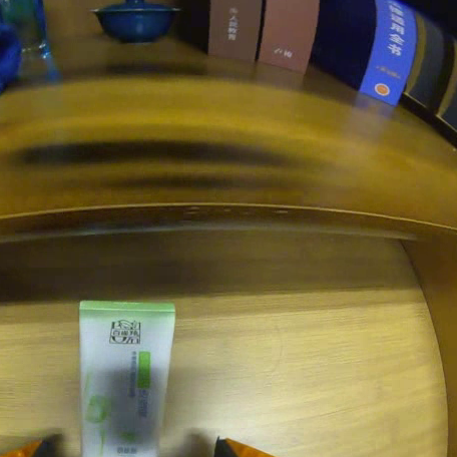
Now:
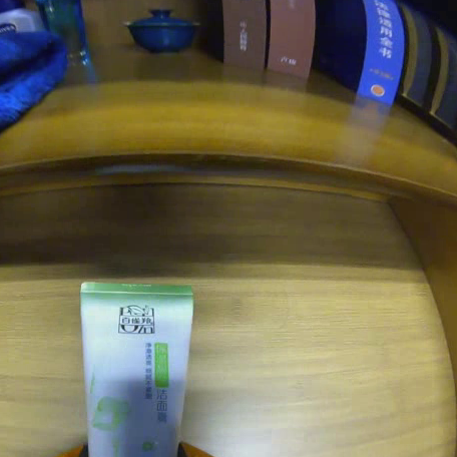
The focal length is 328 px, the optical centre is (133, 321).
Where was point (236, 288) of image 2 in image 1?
[224, 326]
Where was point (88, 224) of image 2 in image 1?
[51, 253]
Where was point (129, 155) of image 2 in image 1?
[95, 208]
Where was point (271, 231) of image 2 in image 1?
[260, 253]
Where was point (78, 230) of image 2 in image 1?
[40, 259]
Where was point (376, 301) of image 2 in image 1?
[372, 329]
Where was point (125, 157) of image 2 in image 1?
[89, 211]
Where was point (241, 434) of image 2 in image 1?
out of view
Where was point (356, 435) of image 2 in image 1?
out of view
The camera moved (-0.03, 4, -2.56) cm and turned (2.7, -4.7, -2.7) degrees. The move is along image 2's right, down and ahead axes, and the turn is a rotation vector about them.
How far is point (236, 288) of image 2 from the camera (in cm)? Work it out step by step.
Same point in image 1: (224, 326)
Lens distortion: too large to triangulate
Depth by eye ≈ 20.6 cm
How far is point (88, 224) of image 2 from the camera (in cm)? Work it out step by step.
Same point in image 1: (51, 253)
Lens distortion: too large to triangulate
Depth by eye ≈ 23.5 cm
